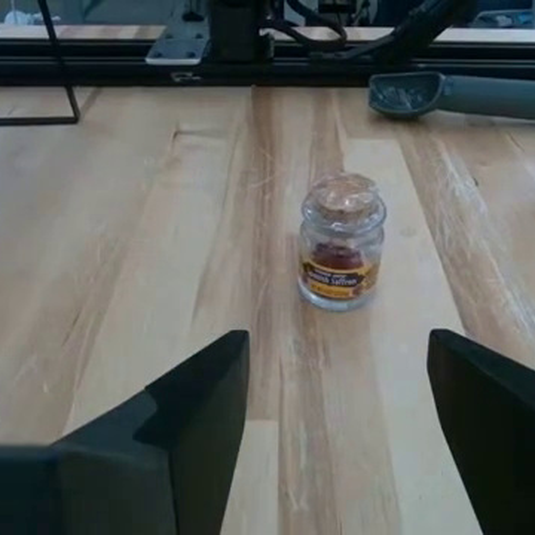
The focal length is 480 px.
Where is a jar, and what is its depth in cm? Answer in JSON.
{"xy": [344, 207], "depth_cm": 21.5}
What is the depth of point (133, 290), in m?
0.257
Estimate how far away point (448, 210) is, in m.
0.314
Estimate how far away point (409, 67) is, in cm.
44.7
